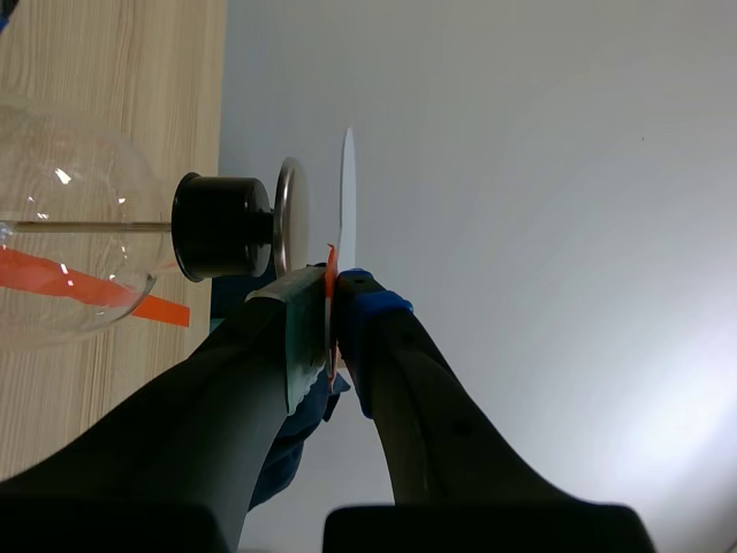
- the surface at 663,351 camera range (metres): 1.21
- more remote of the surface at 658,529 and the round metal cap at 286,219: surface at 658,529
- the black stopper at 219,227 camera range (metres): 0.15
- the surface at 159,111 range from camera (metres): 0.39
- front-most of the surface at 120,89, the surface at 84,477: surface at 84,477
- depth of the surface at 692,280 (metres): 1.08
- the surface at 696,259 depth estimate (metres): 1.05
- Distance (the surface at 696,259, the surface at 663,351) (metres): 0.30
